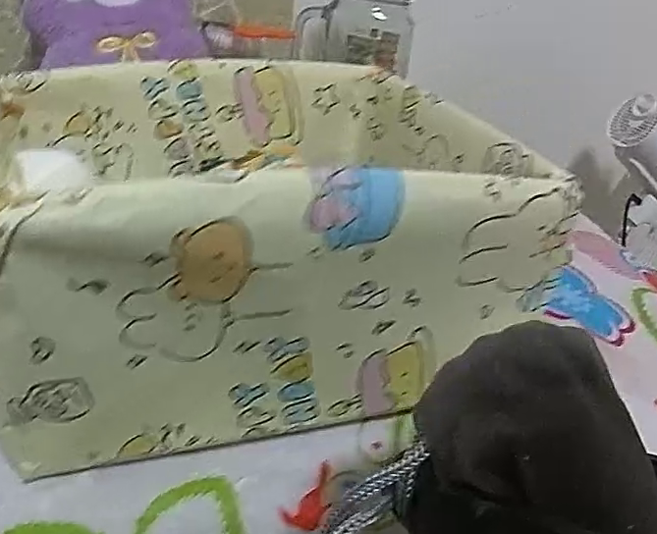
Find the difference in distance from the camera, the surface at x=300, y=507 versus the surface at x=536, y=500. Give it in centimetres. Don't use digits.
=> Seven centimetres
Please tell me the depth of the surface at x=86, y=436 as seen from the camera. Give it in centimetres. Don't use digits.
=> Sixteen centimetres
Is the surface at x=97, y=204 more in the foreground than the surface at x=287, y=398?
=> Yes
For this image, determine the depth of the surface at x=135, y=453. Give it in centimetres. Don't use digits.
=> Eighteen centimetres
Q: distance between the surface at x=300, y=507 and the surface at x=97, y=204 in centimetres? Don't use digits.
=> Eleven centimetres
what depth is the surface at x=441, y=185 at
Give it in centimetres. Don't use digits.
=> Seventeen centimetres
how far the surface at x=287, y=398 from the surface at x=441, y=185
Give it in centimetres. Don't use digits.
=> Eight centimetres
